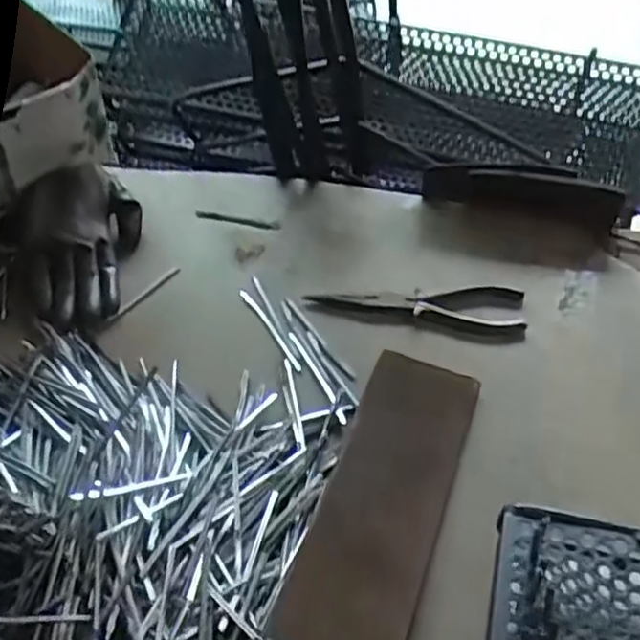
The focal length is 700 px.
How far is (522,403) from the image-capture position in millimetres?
548

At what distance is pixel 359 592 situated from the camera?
0.451 meters

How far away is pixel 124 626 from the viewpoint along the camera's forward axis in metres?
0.435

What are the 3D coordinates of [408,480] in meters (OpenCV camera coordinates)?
(0.064, 0.116, 0.505)

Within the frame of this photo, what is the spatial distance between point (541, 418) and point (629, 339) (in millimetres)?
110

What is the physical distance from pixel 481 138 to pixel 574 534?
456 millimetres

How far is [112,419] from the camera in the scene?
21.94 inches

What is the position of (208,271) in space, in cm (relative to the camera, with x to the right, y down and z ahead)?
(-10.5, -4.6, 66.8)

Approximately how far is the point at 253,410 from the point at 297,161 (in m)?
0.285

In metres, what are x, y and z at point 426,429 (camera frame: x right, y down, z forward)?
(0.080, 0.082, 0.522)

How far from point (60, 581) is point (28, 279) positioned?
32.4 cm

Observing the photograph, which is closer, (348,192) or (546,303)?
(546,303)

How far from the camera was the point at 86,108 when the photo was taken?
699 millimetres

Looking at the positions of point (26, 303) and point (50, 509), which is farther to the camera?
point (26, 303)

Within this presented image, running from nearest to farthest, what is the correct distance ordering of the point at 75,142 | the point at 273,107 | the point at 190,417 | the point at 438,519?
the point at 438,519 < the point at 190,417 < the point at 273,107 < the point at 75,142

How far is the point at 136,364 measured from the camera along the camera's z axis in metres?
0.602

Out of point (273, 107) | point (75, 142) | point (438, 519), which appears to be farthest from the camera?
point (75, 142)

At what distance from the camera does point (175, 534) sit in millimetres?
483

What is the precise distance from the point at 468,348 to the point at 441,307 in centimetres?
4.6

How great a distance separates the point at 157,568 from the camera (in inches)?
18.33

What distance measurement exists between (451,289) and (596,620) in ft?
1.071

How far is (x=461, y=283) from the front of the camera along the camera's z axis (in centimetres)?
63.3
